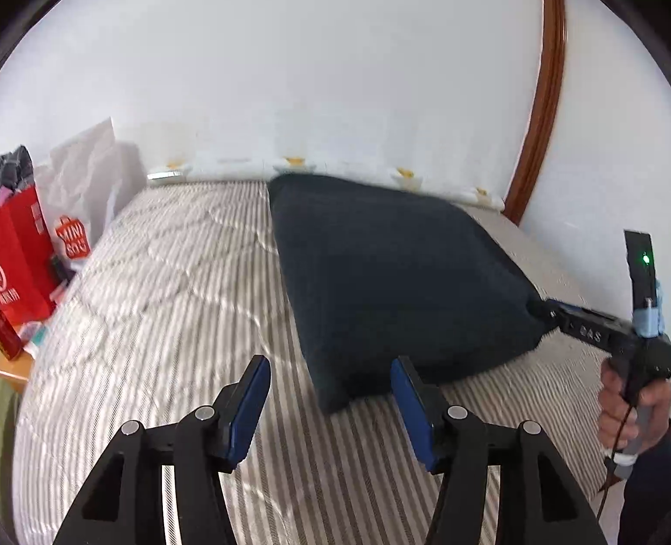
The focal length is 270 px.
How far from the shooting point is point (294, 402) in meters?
0.168

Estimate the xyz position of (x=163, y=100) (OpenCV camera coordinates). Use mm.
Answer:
(-335, -350, 366)

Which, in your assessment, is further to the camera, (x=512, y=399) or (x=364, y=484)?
(x=512, y=399)

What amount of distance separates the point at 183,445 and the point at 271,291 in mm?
206

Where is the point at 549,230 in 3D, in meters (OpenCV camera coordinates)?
(0.625, -0.137, 0.590)

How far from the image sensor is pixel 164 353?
17.7cm

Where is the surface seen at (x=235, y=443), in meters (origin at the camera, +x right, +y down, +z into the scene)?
(-0.029, 0.048, 0.061)

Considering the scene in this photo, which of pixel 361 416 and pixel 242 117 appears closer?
pixel 361 416

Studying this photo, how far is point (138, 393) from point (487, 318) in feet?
0.933

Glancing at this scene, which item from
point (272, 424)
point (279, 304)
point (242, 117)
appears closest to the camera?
point (272, 424)

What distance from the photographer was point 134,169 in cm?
41.3

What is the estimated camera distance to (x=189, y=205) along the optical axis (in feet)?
1.246

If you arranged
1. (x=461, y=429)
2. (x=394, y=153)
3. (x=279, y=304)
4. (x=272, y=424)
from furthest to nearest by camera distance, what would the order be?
1. (x=394, y=153)
2. (x=279, y=304)
3. (x=272, y=424)
4. (x=461, y=429)

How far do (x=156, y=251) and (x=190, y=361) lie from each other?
0.177 m

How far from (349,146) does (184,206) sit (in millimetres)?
351

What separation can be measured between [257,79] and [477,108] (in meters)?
0.522

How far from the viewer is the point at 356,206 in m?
0.305

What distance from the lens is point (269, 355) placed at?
19.7cm

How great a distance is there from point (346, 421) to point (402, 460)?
4.9 cm

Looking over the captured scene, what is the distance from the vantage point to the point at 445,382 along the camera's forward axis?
19.1 centimetres

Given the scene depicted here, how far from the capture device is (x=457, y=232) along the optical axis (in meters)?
0.286

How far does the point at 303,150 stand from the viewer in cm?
50.9

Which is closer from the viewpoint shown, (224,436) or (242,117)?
(224,436)
